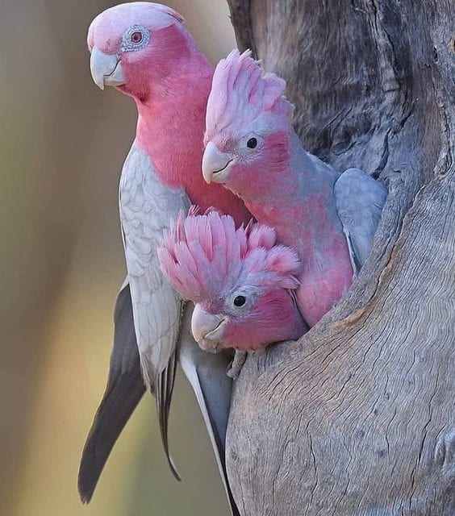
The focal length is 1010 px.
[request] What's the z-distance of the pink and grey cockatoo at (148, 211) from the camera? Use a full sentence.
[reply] In camera coordinates, the pink and grey cockatoo at (148, 211) has a depth of 70.6 cm.
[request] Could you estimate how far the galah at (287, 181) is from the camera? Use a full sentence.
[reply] The range from the camera to the galah at (287, 181) is 65.1 cm.
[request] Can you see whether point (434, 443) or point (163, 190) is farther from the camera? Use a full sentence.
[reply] Checking point (434, 443) against point (163, 190), the farther from the camera turns out to be point (163, 190).
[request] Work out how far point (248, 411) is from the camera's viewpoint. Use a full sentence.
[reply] The picture puts point (248, 411) at a depth of 68.5 cm.
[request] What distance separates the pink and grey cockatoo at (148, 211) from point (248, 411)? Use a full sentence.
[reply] The 3D distance between the pink and grey cockatoo at (148, 211) and point (248, 411) comes to 15.5 cm.
